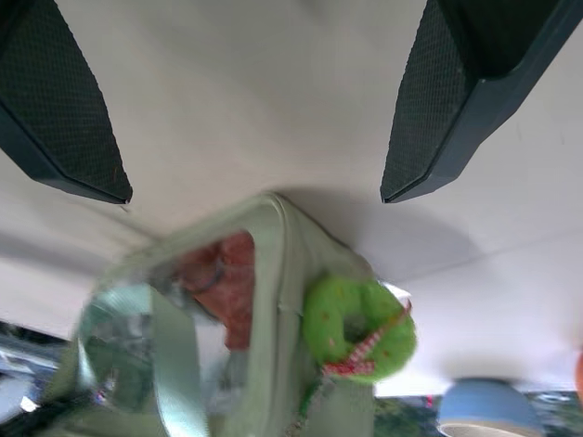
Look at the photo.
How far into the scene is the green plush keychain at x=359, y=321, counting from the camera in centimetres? The scene depth at the green plush keychain at x=359, y=321 is 21.2 cm.
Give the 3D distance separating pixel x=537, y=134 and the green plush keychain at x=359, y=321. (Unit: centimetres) Going straight from pixel x=537, y=134 to the green plush keychain at x=359, y=321 covers 13.2 cm.
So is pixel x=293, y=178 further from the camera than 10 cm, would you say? yes
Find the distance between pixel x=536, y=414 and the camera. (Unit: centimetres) In this image, the depth of pixel x=536, y=414 is roughly 46.3 cm.
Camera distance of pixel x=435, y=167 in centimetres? From the viewpoint of this photo, pixel x=435, y=167 is 7.3 cm away.
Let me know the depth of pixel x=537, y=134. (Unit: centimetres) The estimated depth of pixel x=537, y=134 from the camera is 16.8 cm.
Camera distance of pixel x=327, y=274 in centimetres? The z-distance from the camera to pixel x=327, y=274 is 23.2 cm.
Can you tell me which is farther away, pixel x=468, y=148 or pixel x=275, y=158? Of pixel x=468, y=148 and pixel x=275, y=158, the camera is farther from pixel x=275, y=158.
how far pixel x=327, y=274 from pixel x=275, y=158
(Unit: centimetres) distance from pixel x=327, y=274 to pixel x=275, y=158 is roughly 8.0 cm
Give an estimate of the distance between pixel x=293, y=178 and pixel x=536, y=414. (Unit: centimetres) The distance from pixel x=293, y=178 to pixel x=536, y=414 is 48.2 cm.
